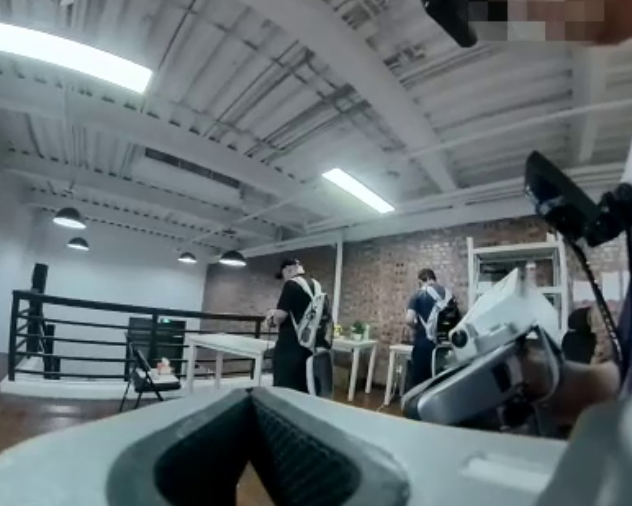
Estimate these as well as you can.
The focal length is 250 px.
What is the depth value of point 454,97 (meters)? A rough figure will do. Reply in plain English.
Somewhere near 2.0 meters.
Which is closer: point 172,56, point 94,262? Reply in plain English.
Point 172,56, I think.
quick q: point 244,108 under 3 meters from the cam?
Yes
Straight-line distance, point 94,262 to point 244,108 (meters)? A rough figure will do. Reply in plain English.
It comes to 4.3 meters.
